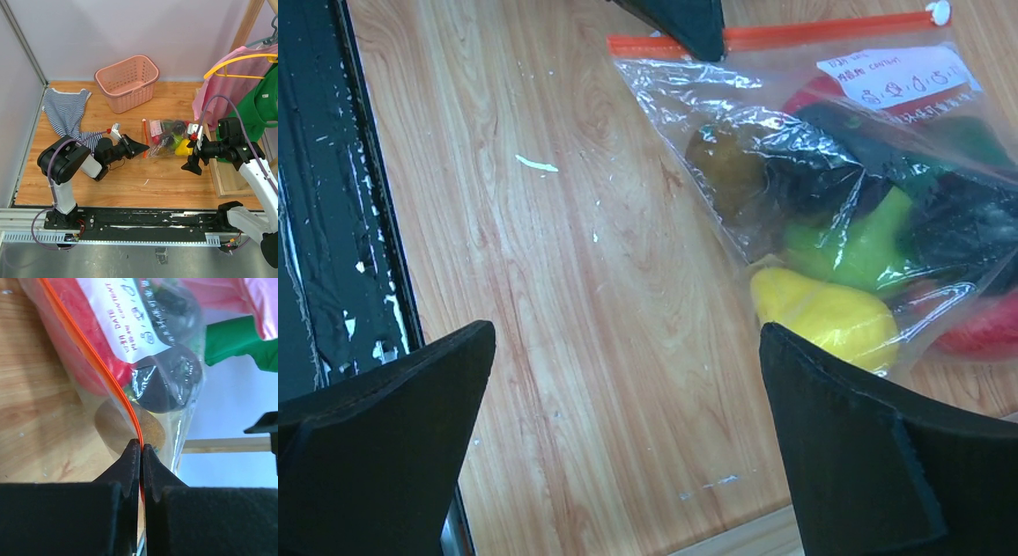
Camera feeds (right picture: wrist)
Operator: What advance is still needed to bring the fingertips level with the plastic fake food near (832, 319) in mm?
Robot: 51
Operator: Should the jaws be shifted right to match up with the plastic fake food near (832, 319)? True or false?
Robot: True
